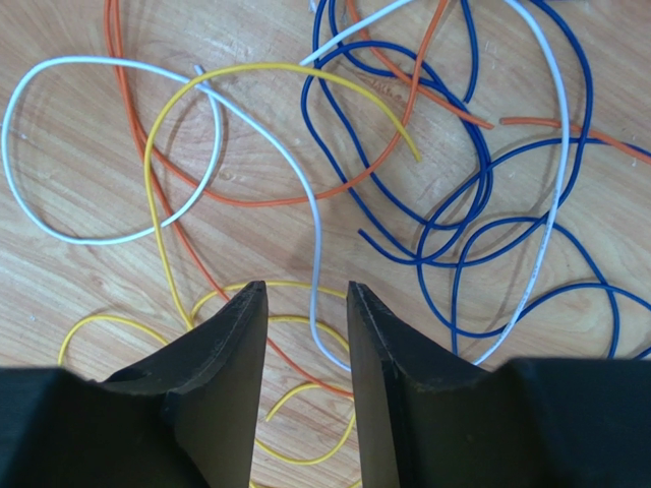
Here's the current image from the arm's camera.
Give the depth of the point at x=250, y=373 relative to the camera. Approx. 10.2 centimetres.
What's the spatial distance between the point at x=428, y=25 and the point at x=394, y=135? Approx. 3.6 centimetres.
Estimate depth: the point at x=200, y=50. Approx. 14.6 centimetres.
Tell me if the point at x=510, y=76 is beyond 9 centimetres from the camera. Yes.
